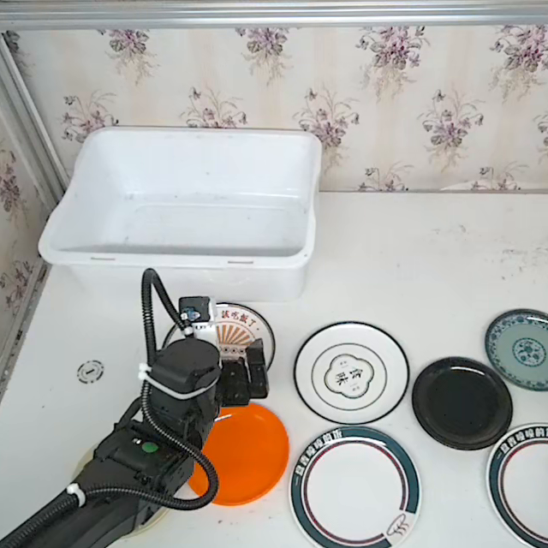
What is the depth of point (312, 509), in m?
0.839
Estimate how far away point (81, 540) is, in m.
0.510
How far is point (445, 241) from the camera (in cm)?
117.2
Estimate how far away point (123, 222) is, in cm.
118.2
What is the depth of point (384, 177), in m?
1.261
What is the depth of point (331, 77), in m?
1.124
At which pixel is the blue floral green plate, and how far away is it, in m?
(535, 351), 1.011 m
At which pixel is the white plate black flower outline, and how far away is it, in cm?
(352, 372), 97.5 cm
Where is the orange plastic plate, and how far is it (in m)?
(245, 442), 0.899 m
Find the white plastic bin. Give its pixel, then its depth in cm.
(224, 215), 119.8 cm
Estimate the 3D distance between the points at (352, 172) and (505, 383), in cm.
51.8
